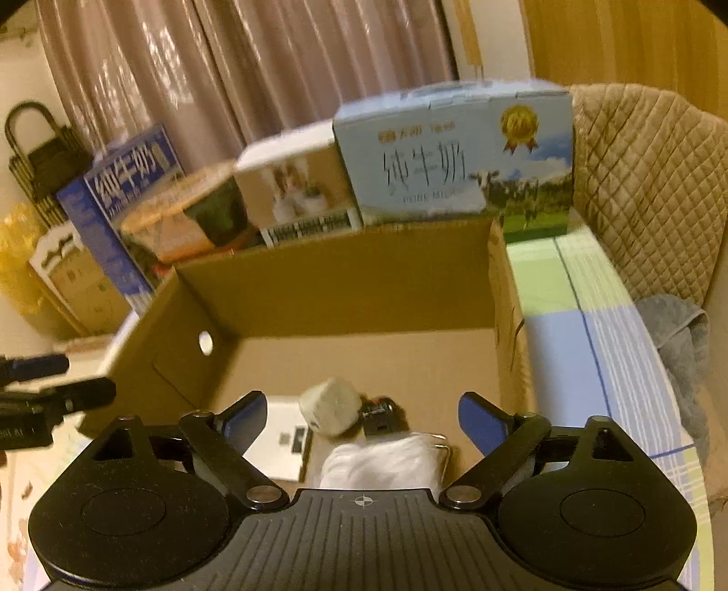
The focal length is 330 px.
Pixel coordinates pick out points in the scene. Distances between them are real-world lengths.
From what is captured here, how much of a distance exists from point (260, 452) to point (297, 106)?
1.291 metres

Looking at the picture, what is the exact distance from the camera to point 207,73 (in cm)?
101.3

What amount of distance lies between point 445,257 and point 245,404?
8.29 inches

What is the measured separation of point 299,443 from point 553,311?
289mm

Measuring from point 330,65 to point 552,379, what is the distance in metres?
1.246

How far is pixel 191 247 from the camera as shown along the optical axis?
0.412 meters

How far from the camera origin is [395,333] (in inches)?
14.04

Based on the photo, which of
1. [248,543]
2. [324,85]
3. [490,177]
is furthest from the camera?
[324,85]

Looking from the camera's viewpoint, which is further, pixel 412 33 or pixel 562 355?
pixel 412 33

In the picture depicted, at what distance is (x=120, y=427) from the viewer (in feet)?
0.231

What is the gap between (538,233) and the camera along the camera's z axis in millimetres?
397

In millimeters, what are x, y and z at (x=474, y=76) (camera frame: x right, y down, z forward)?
(303, -650, 725)

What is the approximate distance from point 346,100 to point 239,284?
1089 millimetres

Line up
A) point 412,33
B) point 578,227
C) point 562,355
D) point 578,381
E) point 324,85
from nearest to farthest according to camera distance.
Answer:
point 578,381, point 562,355, point 578,227, point 412,33, point 324,85

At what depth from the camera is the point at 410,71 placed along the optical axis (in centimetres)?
102.0

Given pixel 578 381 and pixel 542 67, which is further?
pixel 542 67

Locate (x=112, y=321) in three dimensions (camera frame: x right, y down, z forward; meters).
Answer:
(-0.962, 0.023, 1.048)

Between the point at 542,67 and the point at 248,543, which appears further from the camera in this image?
the point at 542,67

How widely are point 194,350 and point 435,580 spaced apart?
379mm

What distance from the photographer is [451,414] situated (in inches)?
11.03

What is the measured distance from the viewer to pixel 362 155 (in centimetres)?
33.7

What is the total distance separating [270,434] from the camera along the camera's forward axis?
307 millimetres

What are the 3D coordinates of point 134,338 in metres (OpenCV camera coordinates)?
(-0.221, 0.023, 0.275)
